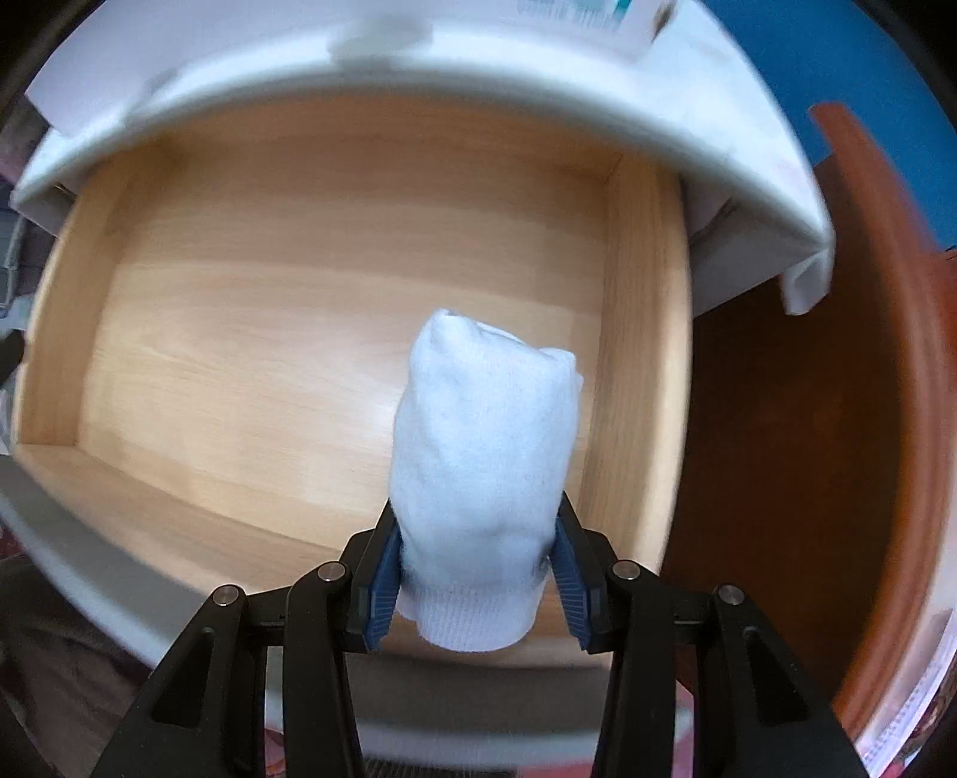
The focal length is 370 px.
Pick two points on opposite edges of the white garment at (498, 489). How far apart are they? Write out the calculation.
True size ~ 4.6 cm
Opposite edges: (391, 468), (558, 502)
Size in the image = sqrt((558 - 391)**2 + (502 - 468)**2) = 170 px
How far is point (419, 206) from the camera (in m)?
0.219
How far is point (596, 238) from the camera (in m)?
0.227
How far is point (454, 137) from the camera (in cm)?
21.8
